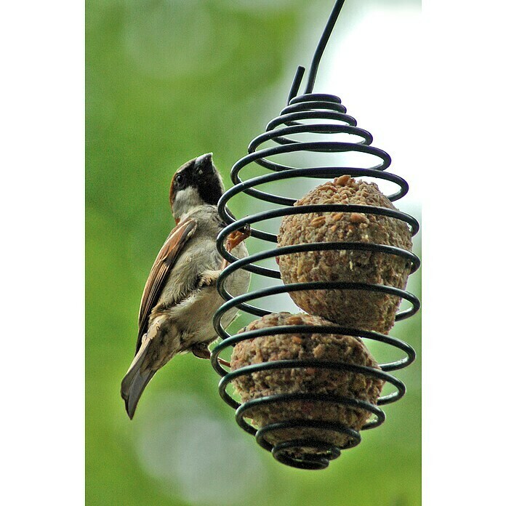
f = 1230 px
camera to the sparrow seen at 184,279 distance pls
Reply in plain English. The depth is 56.9 centimeters.
